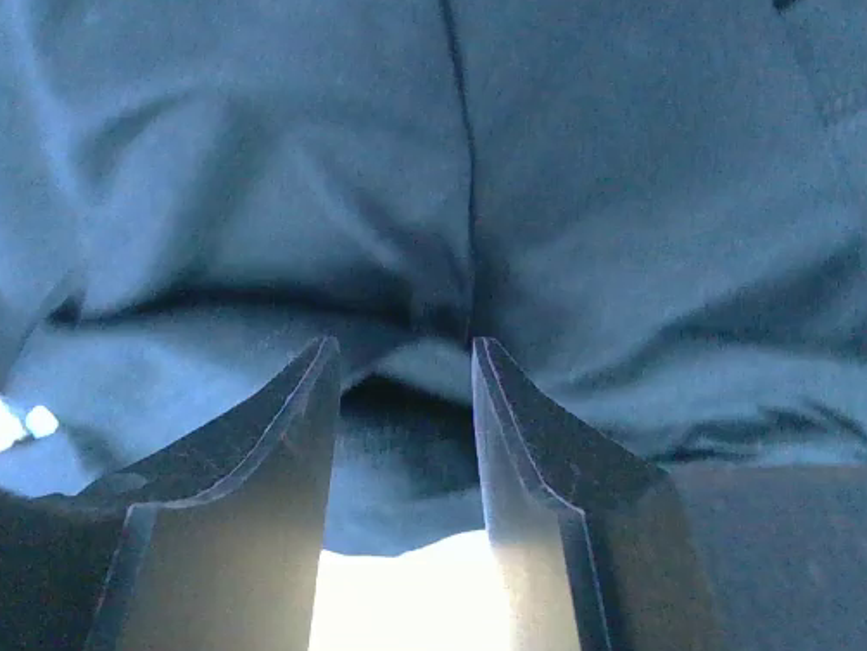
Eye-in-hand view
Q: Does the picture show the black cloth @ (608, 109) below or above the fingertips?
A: above
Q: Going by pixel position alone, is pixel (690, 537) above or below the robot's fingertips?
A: below
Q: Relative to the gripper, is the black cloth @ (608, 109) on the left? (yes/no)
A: no
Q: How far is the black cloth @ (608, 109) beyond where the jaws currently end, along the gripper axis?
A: about 4cm
